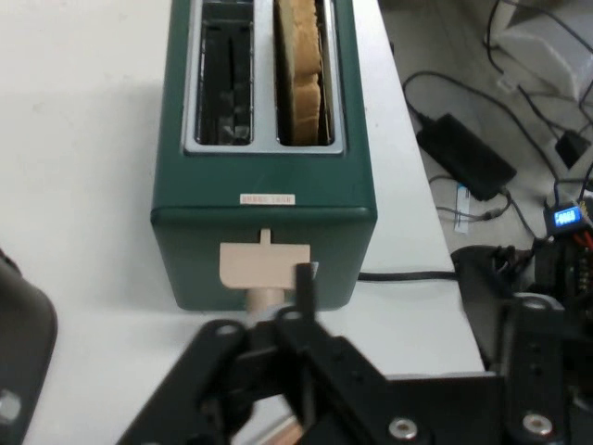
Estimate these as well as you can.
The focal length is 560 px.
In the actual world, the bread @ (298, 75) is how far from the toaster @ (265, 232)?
~84 millimeters.
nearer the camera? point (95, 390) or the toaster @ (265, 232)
The toaster @ (265, 232).
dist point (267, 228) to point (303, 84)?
~78 millimeters.
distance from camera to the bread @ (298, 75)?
~290 millimeters.
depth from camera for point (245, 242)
~307 millimeters.
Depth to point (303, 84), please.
~295 millimeters.
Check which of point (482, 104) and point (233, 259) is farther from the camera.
Point (482, 104).
